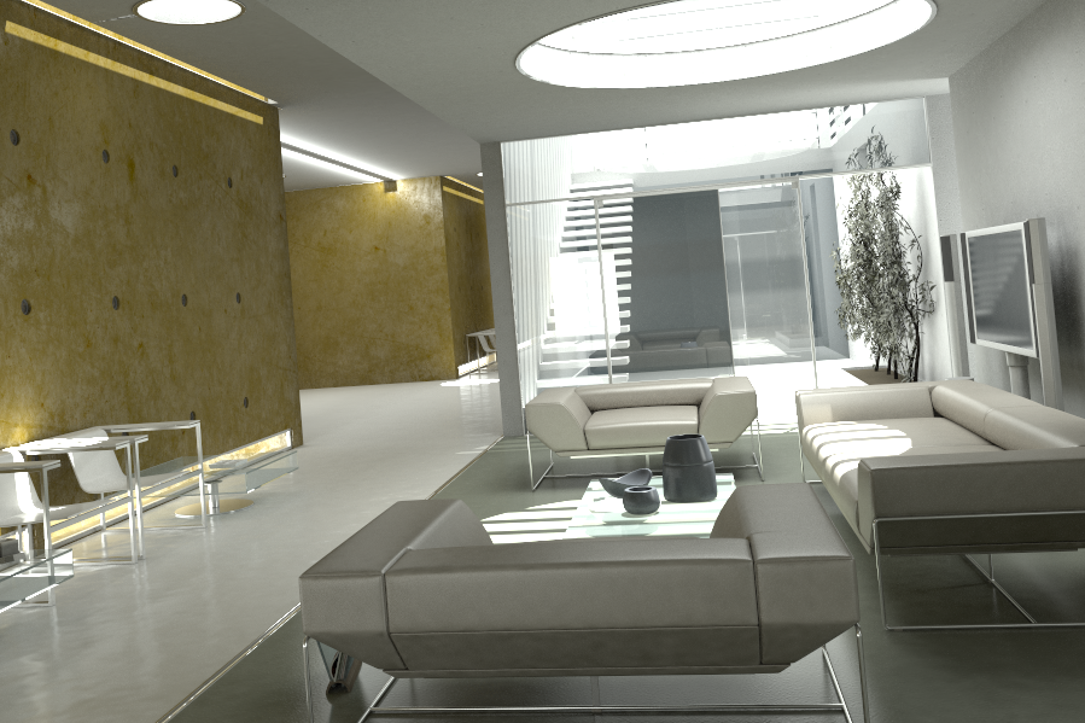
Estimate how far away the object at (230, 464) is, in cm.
716.4
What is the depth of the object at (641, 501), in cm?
513.4
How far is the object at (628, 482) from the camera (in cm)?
553.0
